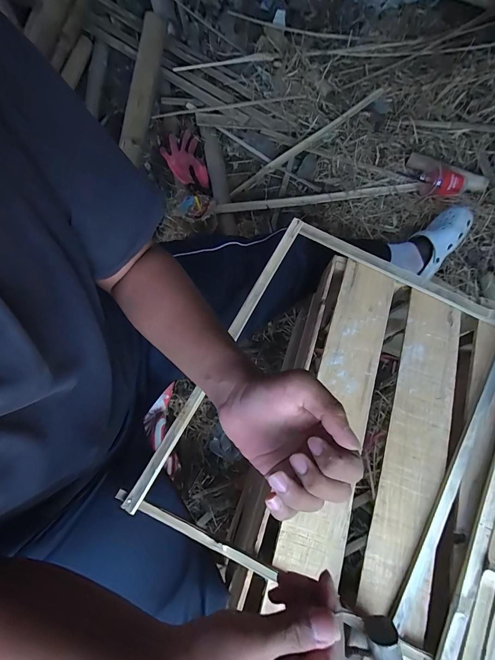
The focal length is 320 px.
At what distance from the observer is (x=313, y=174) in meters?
1.016

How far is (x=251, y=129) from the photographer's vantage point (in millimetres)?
1005

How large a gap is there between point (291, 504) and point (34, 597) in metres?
0.242

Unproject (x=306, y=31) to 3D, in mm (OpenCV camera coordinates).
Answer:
(209, -1060, 1135)

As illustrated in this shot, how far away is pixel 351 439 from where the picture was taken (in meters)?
0.232

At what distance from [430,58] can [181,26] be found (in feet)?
2.796

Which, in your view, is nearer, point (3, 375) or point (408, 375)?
point (3, 375)

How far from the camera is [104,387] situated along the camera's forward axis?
14.57 inches

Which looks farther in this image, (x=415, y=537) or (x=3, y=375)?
(x=415, y=537)

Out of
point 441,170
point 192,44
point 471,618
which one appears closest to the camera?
point 471,618

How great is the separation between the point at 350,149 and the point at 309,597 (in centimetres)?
111.1

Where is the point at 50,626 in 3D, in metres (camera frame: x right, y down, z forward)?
(-0.159, 0.238, 0.258)

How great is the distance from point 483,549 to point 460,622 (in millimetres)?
91

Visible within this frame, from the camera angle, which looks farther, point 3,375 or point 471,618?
point 471,618

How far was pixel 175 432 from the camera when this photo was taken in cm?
44.7

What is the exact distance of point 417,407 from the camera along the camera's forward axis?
0.497 metres

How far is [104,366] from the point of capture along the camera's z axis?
36.0 cm

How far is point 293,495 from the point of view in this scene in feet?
0.762

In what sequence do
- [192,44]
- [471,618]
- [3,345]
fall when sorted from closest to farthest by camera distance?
[3,345] < [471,618] < [192,44]

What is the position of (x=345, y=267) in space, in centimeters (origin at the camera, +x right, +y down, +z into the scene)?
(17.4, -11.2, 57.2)

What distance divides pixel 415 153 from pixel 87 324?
42.75 inches

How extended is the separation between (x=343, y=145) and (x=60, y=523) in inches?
45.41

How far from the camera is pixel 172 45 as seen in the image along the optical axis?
1.023 m
